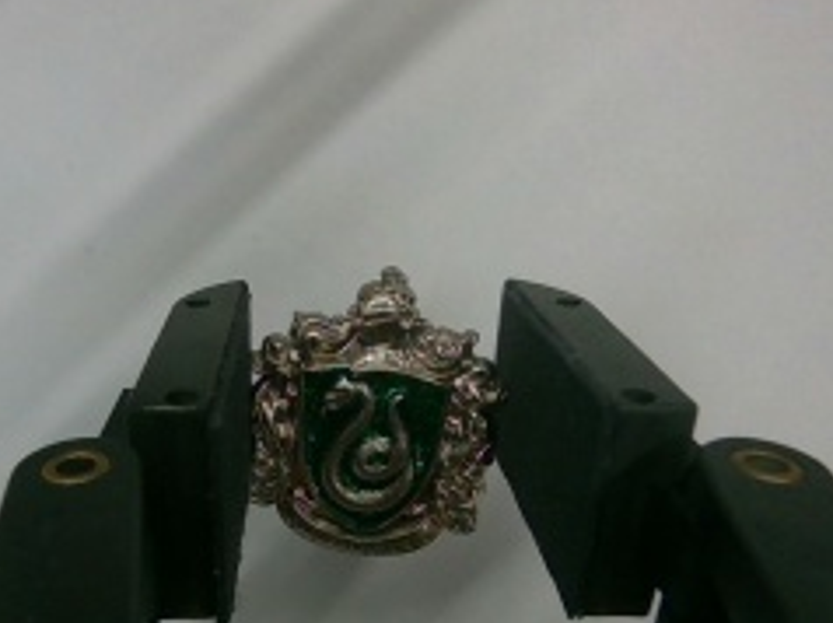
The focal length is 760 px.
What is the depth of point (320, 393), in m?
0.10
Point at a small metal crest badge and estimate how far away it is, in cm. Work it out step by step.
Pixel: (376, 386)
Edges: (378, 278), (378, 551)
Apparent size = 551 - 278 = 273 px
Physical size ≈ 3.8 cm
Depth = focal length × physical size / apparent size = 760 × 3.8 / 273 = 10.6 cm
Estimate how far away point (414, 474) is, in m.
0.10
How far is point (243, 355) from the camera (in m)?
0.10
